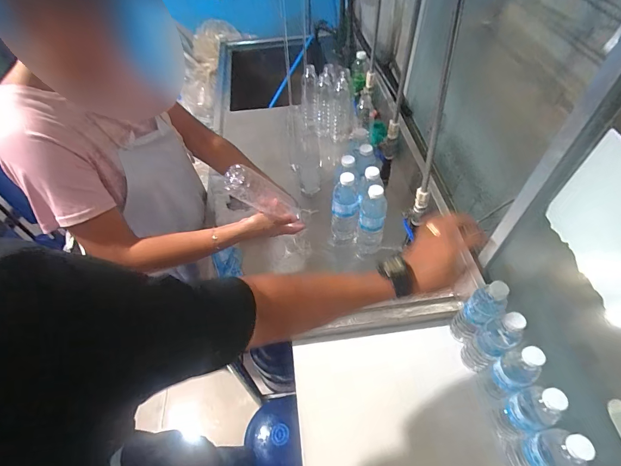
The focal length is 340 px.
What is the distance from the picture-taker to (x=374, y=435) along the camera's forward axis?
688 millimetres

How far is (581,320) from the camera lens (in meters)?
0.523

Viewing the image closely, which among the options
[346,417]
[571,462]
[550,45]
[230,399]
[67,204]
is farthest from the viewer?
[230,399]

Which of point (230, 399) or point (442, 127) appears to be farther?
point (230, 399)

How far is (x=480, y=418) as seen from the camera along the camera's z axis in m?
0.663

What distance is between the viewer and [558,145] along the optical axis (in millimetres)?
509

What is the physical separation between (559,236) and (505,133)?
48.2cm

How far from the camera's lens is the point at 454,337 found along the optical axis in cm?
77.8

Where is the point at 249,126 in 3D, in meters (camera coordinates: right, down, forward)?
(-0.201, -0.354, 1.127)

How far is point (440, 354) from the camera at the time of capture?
30.07 inches

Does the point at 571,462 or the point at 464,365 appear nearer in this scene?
the point at 571,462

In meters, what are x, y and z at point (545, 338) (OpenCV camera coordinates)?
(0.395, 0.178, 0.571)

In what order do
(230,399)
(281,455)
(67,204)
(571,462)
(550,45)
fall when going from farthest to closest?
1. (230,399)
2. (281,455)
3. (550,45)
4. (67,204)
5. (571,462)

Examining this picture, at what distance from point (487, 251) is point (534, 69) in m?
0.550

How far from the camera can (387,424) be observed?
0.697 m

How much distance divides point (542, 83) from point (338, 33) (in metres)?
0.883

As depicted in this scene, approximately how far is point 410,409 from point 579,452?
0.293 meters

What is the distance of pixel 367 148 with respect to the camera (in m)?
0.804

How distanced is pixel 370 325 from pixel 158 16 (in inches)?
29.95

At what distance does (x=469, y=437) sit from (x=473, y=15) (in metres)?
1.043

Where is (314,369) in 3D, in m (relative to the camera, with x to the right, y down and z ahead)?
(0.008, 0.303, 0.754)

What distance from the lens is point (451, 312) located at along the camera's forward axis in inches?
31.47

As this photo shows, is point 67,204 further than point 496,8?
No
